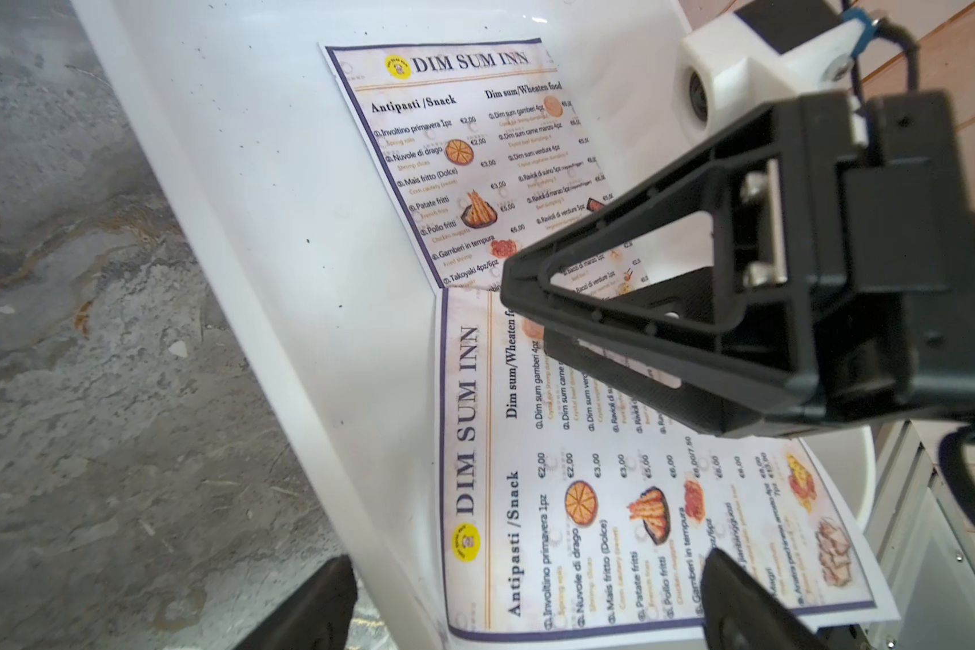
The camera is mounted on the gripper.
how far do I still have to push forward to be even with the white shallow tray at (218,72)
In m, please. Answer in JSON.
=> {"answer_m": 0.131}
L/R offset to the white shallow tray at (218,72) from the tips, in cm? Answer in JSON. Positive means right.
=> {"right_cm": -13.0}
